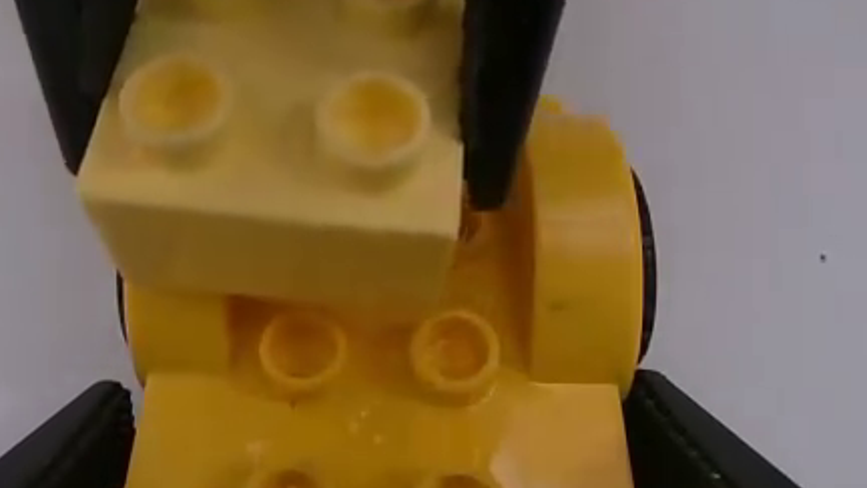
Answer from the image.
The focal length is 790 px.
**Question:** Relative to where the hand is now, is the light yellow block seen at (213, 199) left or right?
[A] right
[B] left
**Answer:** [B] left

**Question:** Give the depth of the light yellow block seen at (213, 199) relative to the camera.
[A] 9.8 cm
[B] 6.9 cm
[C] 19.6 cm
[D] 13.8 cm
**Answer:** [B] 6.9 cm

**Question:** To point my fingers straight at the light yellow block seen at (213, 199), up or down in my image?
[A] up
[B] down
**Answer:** [A] up

